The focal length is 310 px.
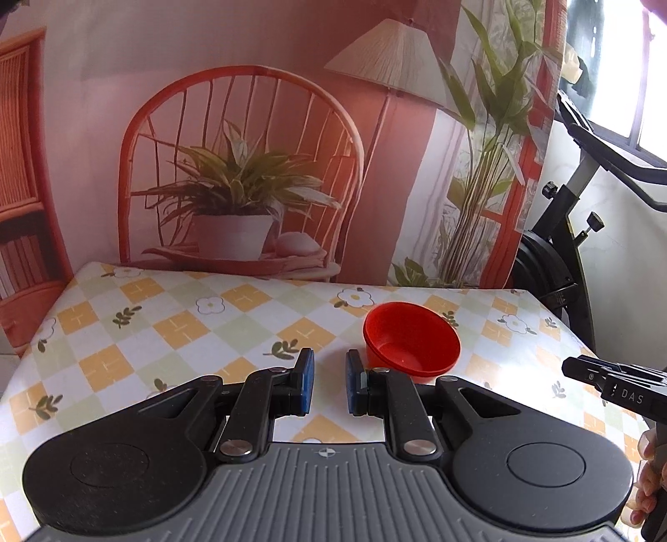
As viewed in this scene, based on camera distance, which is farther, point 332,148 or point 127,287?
point 332,148

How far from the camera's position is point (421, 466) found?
0.053 metres

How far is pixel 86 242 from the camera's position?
0.429 meters

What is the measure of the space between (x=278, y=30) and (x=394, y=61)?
19.7 centimetres

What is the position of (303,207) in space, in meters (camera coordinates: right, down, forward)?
(-0.043, -0.134, 0.549)

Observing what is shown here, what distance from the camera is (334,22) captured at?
0.346 m

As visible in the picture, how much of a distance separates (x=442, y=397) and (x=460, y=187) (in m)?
0.639

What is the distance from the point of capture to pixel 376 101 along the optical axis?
1.484 ft

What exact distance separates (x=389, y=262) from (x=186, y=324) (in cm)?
45.1

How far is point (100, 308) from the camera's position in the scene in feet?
1.167

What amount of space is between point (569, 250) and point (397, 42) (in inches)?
28.35

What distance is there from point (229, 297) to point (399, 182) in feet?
1.238

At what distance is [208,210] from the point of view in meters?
0.495

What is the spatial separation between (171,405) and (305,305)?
383 mm

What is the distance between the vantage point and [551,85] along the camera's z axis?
51.2 cm

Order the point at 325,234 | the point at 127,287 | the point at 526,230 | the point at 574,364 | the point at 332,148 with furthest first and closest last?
the point at 526,230, the point at 325,234, the point at 332,148, the point at 127,287, the point at 574,364

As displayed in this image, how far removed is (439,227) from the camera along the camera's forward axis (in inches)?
26.06

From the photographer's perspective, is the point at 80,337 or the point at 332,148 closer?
the point at 80,337

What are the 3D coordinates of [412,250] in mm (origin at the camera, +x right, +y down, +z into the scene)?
(191, -71, 677)

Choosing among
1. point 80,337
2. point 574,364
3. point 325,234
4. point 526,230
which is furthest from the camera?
point 526,230

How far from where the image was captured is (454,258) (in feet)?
2.373

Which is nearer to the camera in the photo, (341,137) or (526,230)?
(341,137)

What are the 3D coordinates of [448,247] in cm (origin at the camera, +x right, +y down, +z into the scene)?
(28.9, -8.2, 70.0)
